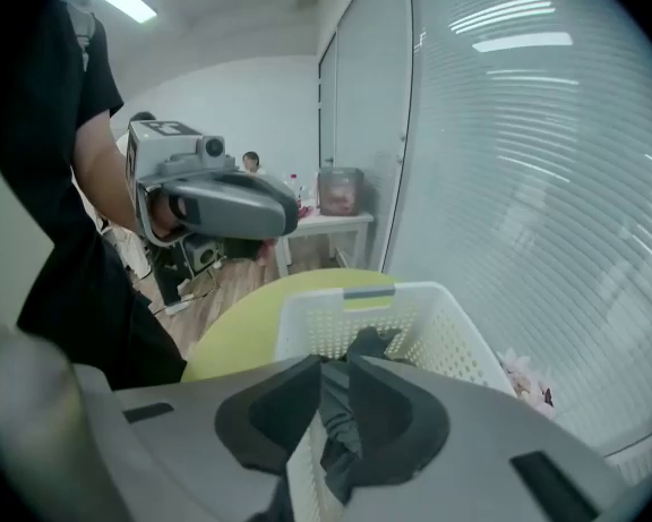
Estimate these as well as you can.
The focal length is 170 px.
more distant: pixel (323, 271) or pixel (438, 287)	pixel (323, 271)
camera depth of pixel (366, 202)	105.1 centimeters
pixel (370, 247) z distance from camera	109.2 centimeters
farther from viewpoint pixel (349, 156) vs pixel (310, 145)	pixel (310, 145)
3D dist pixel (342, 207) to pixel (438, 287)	78.6 centimeters
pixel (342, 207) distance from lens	94.4 centimeters
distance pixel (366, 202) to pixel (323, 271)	65.1 centimeters
